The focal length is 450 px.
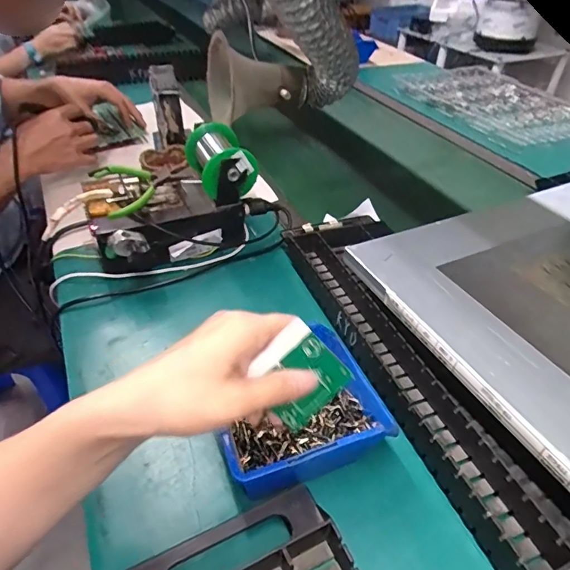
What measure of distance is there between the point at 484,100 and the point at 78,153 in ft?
2.906

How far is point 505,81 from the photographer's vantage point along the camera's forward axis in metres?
1.183

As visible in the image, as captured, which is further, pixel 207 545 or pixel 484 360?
pixel 484 360

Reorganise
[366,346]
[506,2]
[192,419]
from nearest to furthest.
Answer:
[192,419] < [366,346] < [506,2]

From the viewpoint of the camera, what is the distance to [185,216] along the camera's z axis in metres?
0.545

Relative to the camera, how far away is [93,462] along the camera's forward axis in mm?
252

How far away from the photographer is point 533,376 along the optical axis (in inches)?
14.71

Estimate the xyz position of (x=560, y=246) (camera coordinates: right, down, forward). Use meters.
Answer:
(0.322, -0.045, 0.523)

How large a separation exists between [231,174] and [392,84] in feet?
2.649

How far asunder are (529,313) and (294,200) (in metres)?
0.385

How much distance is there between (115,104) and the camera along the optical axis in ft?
3.021

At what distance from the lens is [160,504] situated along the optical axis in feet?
1.125

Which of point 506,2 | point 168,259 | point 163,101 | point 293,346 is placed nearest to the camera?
point 293,346

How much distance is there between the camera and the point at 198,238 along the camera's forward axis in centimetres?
55.6

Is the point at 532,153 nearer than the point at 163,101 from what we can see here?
No

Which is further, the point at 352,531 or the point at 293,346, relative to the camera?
the point at 352,531

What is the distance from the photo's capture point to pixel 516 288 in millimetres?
456

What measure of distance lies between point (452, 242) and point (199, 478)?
14.51 inches

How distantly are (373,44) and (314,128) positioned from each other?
602mm

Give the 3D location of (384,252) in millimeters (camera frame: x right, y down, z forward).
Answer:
(112, -36, 501)

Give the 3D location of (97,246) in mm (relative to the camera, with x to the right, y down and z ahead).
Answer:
(-227, -46, 540)

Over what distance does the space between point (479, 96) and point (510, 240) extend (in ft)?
2.287

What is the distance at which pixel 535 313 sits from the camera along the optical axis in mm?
430
